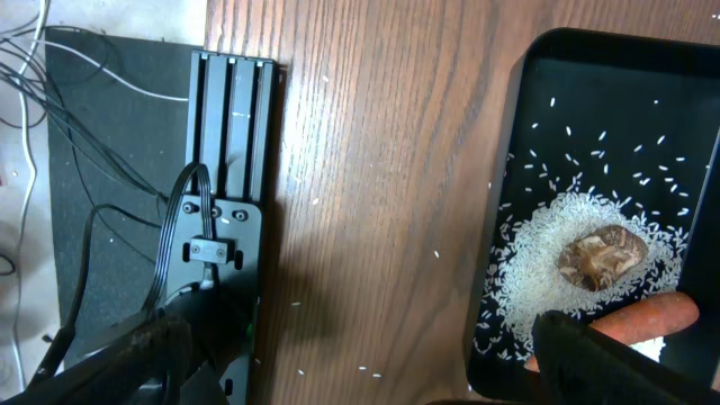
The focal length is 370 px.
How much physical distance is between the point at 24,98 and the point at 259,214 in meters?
0.21

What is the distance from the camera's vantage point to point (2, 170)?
0.957 feet

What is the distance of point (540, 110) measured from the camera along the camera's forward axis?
0.27 metres

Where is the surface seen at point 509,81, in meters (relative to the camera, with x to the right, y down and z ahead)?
(0.109, -0.091, 0.273)

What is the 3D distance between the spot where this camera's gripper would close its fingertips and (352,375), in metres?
0.25

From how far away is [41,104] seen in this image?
0.28 metres

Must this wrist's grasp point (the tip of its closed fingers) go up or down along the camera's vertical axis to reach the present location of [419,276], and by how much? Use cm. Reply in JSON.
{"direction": "down", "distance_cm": 2.7}

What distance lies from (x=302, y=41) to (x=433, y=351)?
27.4 centimetres

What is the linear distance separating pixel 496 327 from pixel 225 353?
216mm

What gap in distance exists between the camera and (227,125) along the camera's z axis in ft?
0.86

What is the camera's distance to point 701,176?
11.12 inches

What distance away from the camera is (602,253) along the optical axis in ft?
0.90

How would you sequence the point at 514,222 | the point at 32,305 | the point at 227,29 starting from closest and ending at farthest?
the point at 227,29, the point at 514,222, the point at 32,305

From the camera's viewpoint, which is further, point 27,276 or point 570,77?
point 27,276

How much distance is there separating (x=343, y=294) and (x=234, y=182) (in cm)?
12.6

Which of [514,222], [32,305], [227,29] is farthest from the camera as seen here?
[32,305]

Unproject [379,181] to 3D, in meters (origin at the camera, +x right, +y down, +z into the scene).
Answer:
(0.013, -0.017, 0.288)

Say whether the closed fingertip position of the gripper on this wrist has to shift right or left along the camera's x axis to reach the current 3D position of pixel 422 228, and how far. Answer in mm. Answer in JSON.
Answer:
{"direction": "right", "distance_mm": 49}

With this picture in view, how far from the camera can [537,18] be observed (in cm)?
26.4

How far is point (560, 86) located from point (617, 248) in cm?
12.8

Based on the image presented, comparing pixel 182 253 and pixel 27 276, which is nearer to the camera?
pixel 182 253

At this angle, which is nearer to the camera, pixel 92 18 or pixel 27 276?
pixel 92 18

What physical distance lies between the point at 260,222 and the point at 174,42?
150 mm

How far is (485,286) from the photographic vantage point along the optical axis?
30.0cm

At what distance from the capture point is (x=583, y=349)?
0.08 metres

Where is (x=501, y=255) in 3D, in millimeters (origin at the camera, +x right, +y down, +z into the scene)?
(112, 43, 295)

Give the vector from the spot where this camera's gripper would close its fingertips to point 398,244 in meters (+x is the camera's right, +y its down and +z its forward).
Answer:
(0.030, 0.000, 0.202)
